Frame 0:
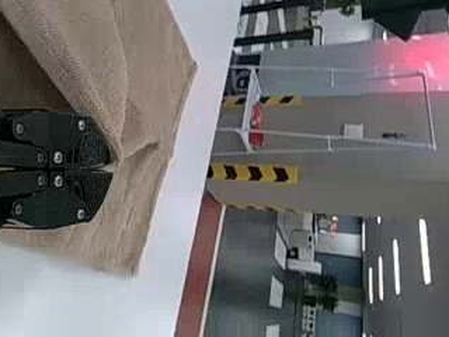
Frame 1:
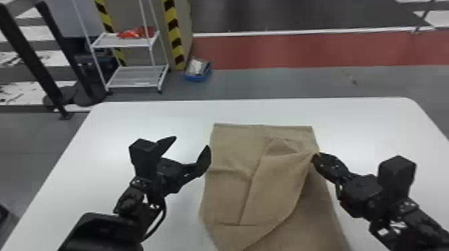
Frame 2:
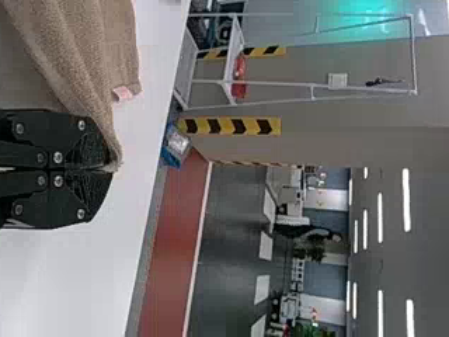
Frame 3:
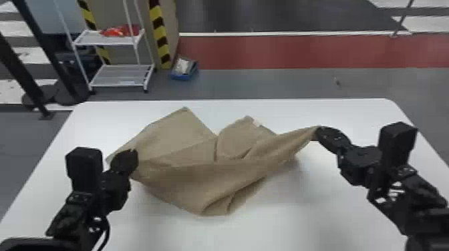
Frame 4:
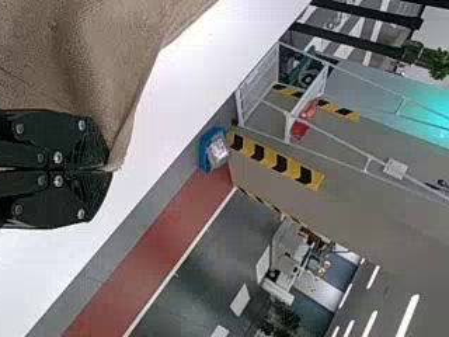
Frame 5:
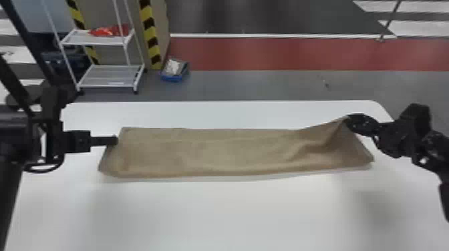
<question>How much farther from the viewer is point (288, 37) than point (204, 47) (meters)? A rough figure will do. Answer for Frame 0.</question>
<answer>1.6 m</answer>
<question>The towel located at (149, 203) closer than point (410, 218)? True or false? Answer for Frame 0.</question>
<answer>true</answer>
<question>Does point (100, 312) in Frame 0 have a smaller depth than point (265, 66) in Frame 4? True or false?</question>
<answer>true</answer>
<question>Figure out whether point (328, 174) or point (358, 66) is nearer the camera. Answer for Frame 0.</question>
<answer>point (328, 174)</answer>
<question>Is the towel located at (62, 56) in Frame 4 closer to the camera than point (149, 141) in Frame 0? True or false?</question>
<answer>true</answer>
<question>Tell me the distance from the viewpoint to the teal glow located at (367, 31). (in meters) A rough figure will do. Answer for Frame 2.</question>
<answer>2.2 m</answer>
